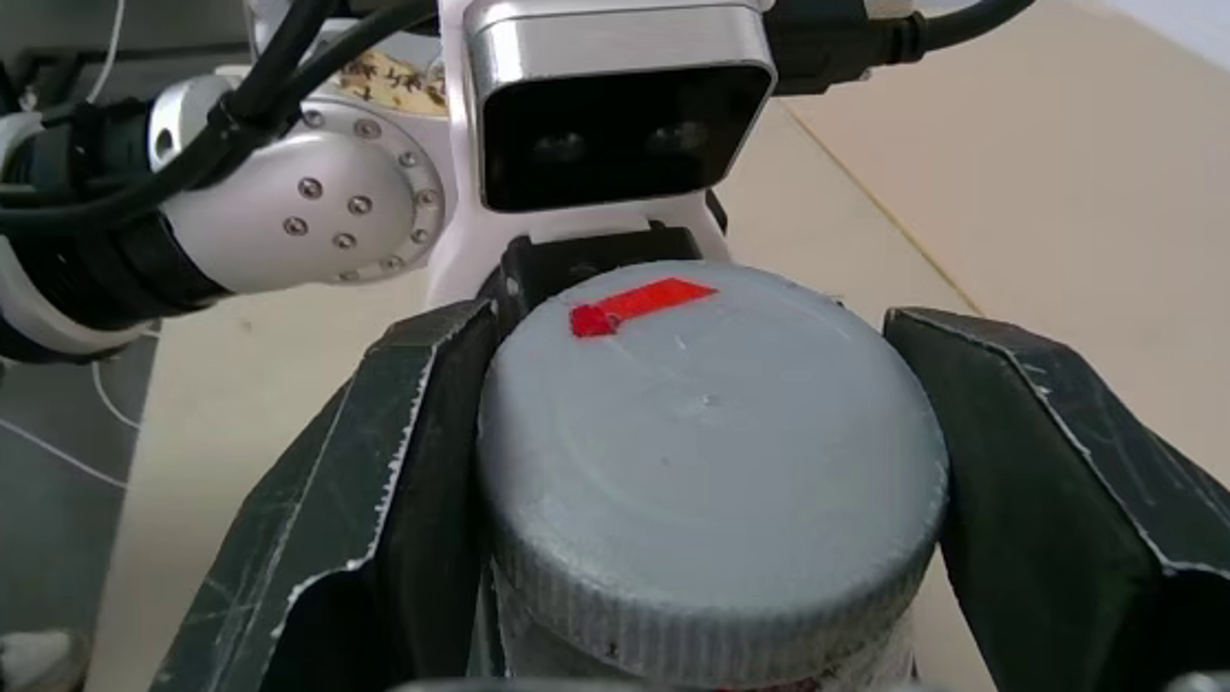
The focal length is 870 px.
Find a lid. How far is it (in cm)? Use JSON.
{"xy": [706, 430], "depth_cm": 8.4}
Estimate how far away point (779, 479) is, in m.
0.079
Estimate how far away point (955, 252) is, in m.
0.471
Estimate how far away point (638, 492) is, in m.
0.078
